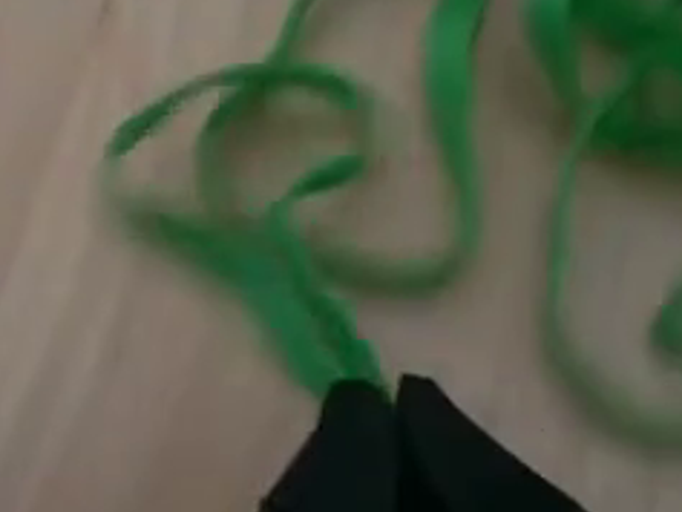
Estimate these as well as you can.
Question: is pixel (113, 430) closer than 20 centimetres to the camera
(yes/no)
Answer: Yes

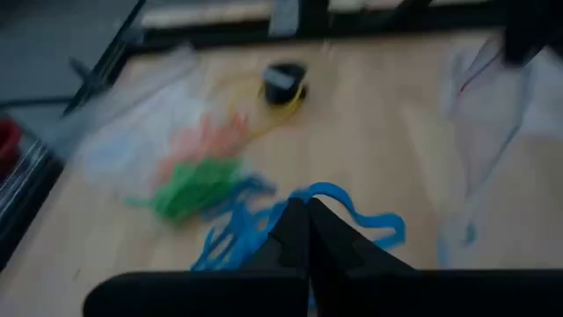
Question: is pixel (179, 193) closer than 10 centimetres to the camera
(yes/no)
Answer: No

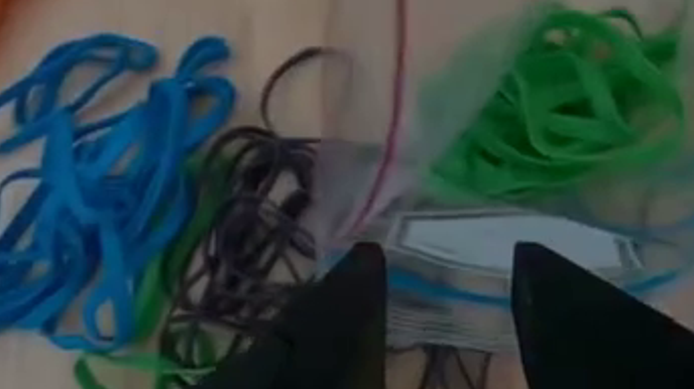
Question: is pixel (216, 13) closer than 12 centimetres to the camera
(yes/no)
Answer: No

